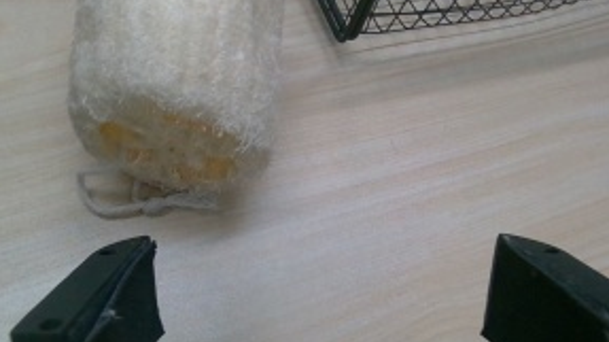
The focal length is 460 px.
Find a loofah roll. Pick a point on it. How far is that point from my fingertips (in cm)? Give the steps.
Where the fingertips would meet: pixel (317, 264), depth: about 11.4 cm
Loofah roll: pixel (172, 79), depth: about 11.2 cm
Forward = object depth - fingertip depth = 11.2 - 11.4 = -0.2 cm
Right of the fingertips: about -3.5 cm
Down from the fingertips: about -4.5 cm
Straight-line distance = sqrt(forward^2 + right^2 + down^2) = sqrt((-0.2)^2 + (-3.5)^2 + (-4.5)^2) = 5.7 cm
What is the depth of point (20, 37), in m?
0.175
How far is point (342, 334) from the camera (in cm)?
15.8
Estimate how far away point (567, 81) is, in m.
0.226
